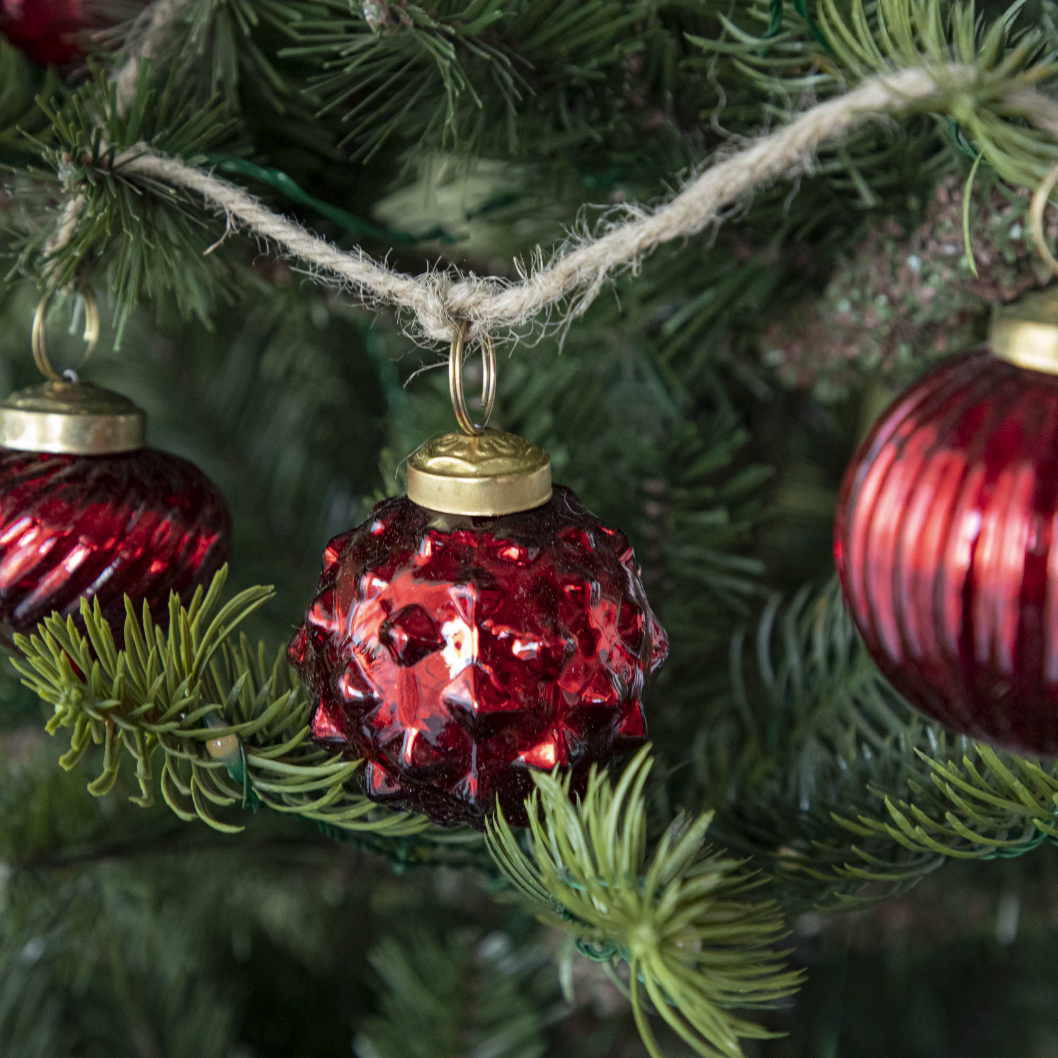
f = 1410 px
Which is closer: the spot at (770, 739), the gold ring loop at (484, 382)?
Between the spot at (770, 739) and the gold ring loop at (484, 382), the one that comes first in depth is the gold ring loop at (484, 382).

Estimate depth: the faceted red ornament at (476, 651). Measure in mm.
The estimated depth of the faceted red ornament at (476, 651) from the camera is 186 millimeters.

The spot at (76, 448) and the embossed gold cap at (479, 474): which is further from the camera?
Between the spot at (76, 448) and the embossed gold cap at (479, 474), the more distant from the lens is the spot at (76, 448).

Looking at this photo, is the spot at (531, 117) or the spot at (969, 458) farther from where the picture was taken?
In terms of distance to the camera, between the spot at (531, 117) and the spot at (969, 458) the larger belongs to the spot at (531, 117).

